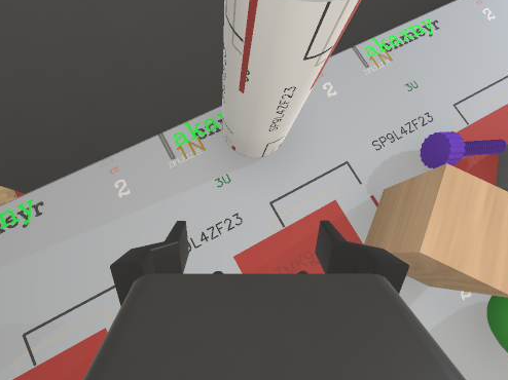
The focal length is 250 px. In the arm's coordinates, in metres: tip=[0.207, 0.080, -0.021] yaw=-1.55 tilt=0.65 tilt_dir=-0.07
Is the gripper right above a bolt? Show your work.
Bolt: at (454, 148)
Spot straight below the gripper: (245, 242)
Offset right in the image ≈ 0.156 m
Offset up in the image ≈ 0.069 m
Image right, in the arm's axes = (cos(yaw), sin(yaw)) = (cos(-1.55), sin(-1.55)) = (0.021, -1.000)
Image up, in the arm's axes = (-sin(yaw), cos(yaw)) = (1.000, 0.021)
Move = offset right · image right + offset up · image up = 0.156 · (0.021, -1.000) + 0.069 · (1.000, 0.021) = (0.072, -0.155) m
New position = tip + move = (0.207, 0.080) + (0.072, -0.155) = (0.279, -0.075) m
Distance to move = √(0.072² + (-0.155)²) = 0.171 m
Lined up (within 0.02 m)? 0.171 ≥ 0.02, so no
